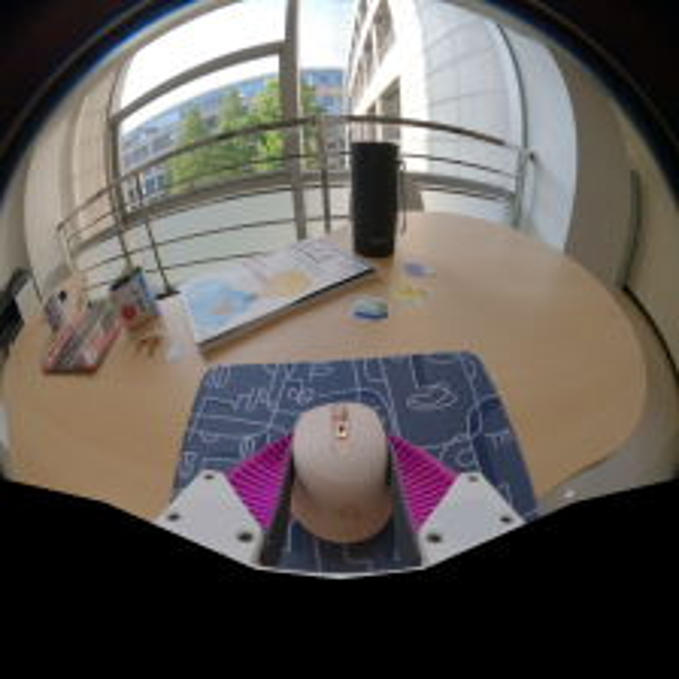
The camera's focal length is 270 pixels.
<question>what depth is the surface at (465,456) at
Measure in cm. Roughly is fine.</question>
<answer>~19 cm</answer>
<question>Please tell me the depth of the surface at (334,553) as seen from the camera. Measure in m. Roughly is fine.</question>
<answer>~0.14 m</answer>
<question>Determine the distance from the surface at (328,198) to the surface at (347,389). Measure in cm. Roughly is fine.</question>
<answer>~145 cm</answer>
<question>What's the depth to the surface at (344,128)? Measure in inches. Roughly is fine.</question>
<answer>~45 in</answer>
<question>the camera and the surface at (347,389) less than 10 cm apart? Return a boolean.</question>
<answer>False</answer>
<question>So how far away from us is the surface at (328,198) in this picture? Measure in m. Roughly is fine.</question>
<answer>~1.41 m</answer>
